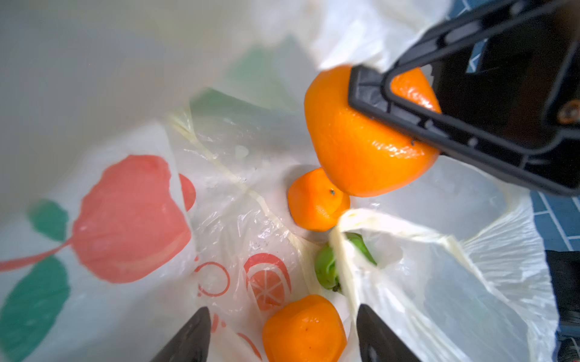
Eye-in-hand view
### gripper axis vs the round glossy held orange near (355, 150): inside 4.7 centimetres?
no

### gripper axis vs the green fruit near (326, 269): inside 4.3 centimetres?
no

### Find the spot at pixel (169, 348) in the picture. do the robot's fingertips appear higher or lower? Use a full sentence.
In the picture, the robot's fingertips appear higher than the spot at pixel (169, 348).

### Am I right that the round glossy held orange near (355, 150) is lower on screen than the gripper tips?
No.

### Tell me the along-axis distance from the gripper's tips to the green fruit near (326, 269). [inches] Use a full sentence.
Along the tool axis, the green fruit near (326, 269) sits beyond the tool tip by 4.0 inches.

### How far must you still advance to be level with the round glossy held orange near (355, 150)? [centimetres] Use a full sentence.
Projected onto the approach axis, the distance from the fingertips to the round glossy held orange near (355, 150) comes to 1.8 centimetres.

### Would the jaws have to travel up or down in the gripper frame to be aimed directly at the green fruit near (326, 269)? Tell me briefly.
Move the gripper down.

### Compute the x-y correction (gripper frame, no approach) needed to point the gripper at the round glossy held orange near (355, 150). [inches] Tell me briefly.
Move 1.2 inches right and 2.6 inches up.

